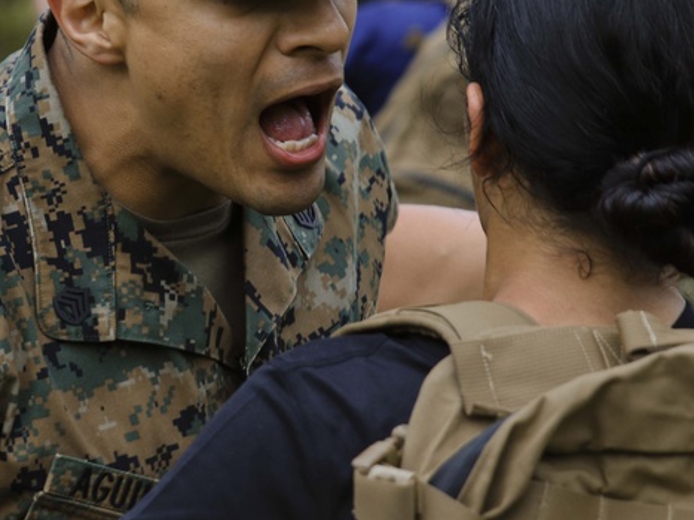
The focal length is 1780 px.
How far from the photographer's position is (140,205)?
251cm

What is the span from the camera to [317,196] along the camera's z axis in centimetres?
251

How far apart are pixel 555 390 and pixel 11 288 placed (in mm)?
864

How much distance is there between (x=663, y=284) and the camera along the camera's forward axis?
205 centimetres

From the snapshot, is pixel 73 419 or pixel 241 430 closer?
pixel 241 430

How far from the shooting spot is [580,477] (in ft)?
5.94

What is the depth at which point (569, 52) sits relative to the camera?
189cm

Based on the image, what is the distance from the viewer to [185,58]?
235cm

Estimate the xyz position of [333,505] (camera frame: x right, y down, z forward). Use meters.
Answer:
(-0.01, 0.26, 1.89)

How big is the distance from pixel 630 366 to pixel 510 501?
0.18 meters

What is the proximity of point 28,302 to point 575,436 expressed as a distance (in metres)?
0.88

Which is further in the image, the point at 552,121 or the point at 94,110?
the point at 94,110

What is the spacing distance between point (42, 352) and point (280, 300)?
373 millimetres

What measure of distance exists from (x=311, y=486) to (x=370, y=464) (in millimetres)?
116

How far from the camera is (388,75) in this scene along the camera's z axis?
512 cm

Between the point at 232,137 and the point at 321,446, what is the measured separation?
0.62 m

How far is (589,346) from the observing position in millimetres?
1890

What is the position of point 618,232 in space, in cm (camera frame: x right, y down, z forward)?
(29, -3, 194)

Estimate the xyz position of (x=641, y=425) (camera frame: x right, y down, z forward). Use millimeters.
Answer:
(290, 163, 1799)

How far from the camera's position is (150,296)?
2454 millimetres
